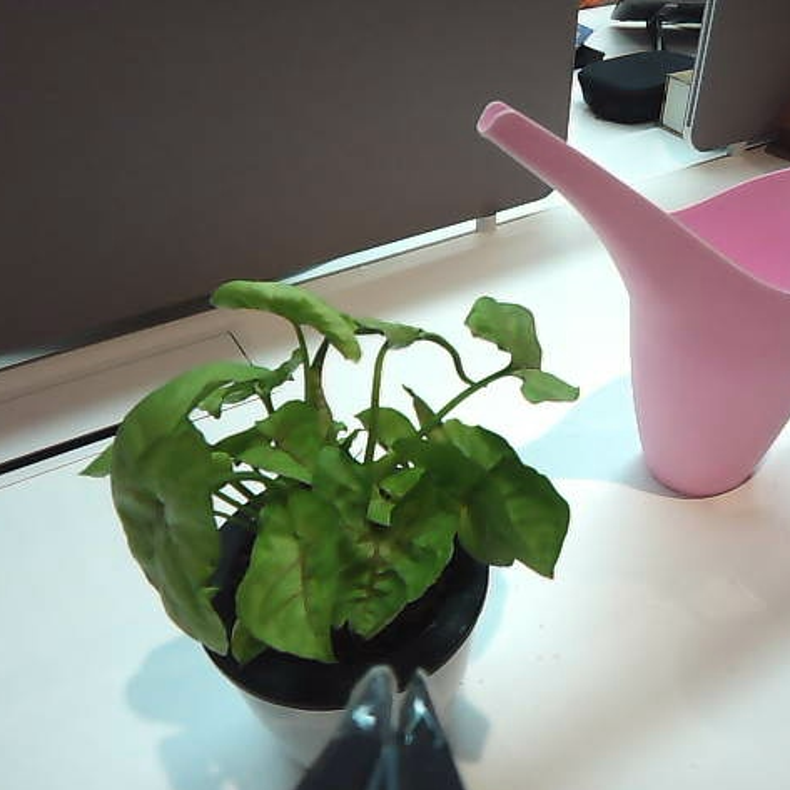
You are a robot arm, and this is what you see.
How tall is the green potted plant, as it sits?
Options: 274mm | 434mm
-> 274mm
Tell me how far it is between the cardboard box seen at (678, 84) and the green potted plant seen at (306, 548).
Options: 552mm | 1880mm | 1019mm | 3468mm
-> 1019mm
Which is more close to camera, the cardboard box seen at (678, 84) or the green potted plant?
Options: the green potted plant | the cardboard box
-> the green potted plant
